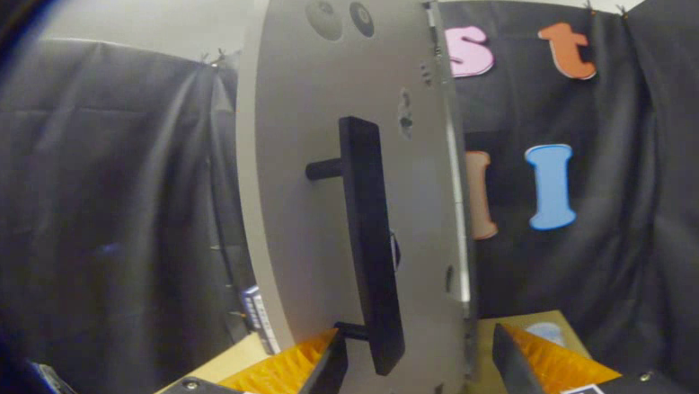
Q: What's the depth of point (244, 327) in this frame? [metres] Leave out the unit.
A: 1.151
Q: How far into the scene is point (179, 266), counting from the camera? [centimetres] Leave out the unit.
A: 102.4
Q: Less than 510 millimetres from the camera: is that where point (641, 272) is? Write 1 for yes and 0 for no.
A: 0
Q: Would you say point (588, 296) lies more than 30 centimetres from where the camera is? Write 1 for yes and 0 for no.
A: 1
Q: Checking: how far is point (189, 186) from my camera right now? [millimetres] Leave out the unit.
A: 1094
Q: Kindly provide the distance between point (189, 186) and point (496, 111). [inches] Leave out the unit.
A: 46.8
